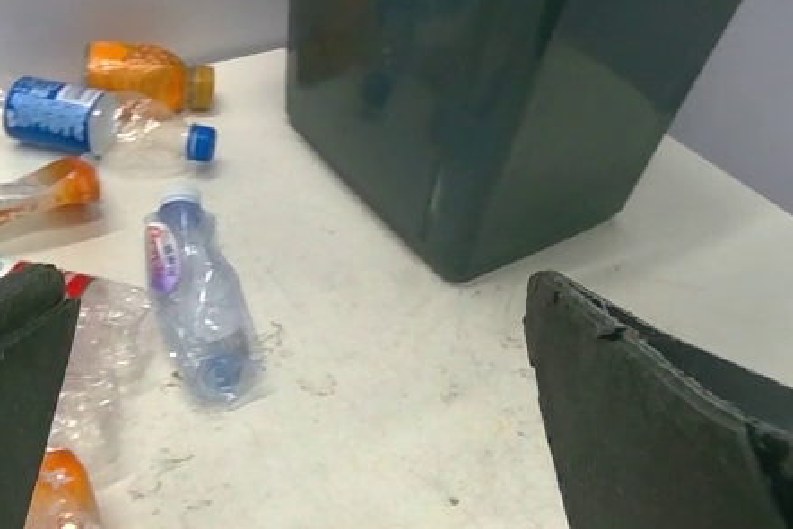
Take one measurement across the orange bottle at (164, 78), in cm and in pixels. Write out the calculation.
Real span ≈ 11.6 cm
Endpoints: (87, 56), (213, 92)
Apparent span = √((213 − 87)² + (92 − 56)²) = 131 px
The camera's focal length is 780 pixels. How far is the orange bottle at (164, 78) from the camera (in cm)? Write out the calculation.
Depth = focal length × real span ÷ apparent span = 780 × 11.6 ÷ 131 = 69.1 cm
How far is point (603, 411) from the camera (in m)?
0.11
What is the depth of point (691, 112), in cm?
84.5
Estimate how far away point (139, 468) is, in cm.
45.2
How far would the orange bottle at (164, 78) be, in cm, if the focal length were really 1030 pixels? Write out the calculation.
Depth = focal length × real span ÷ apparent span = 1030 × 11.6 ÷ 131 = 91.2 cm
